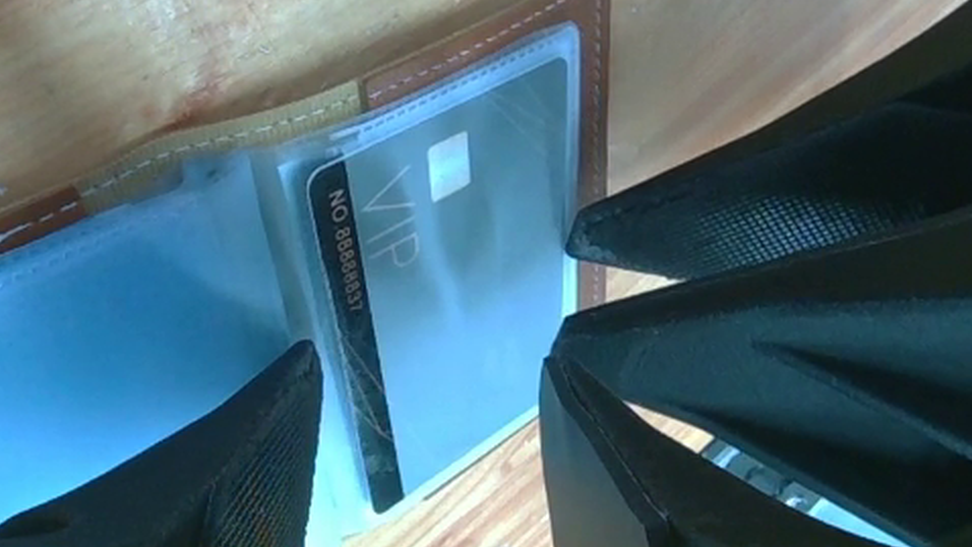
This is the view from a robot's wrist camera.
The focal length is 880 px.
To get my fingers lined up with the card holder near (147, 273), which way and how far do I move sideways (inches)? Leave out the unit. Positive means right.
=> -1.6
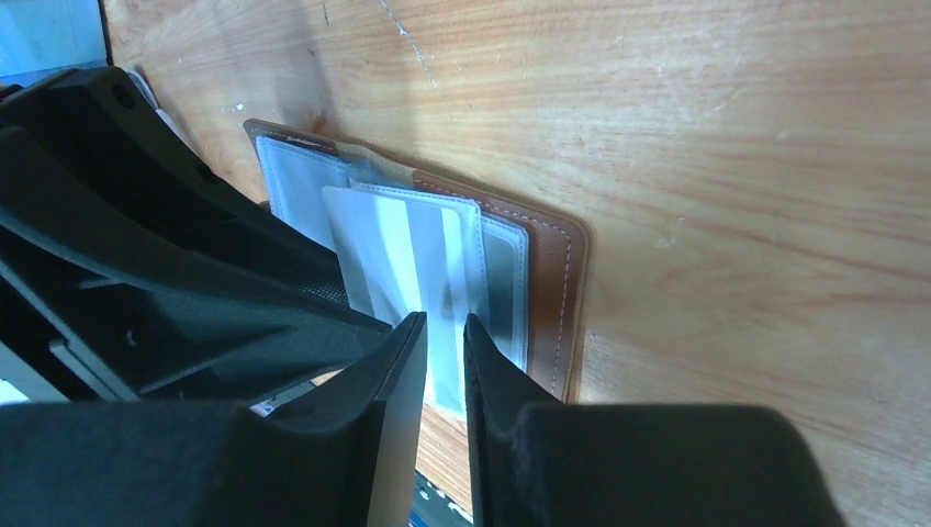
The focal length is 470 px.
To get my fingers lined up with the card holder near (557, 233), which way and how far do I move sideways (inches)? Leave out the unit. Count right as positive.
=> +1.2
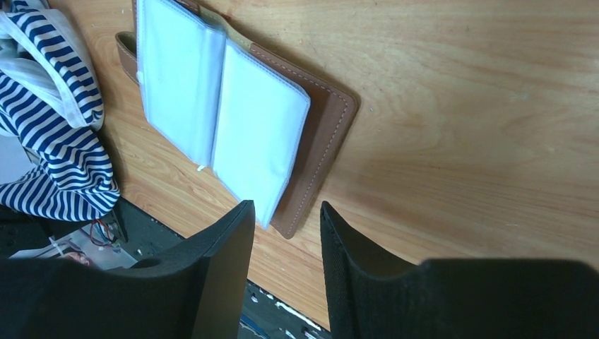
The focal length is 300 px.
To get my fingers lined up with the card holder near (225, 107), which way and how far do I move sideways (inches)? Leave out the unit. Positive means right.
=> -1.3
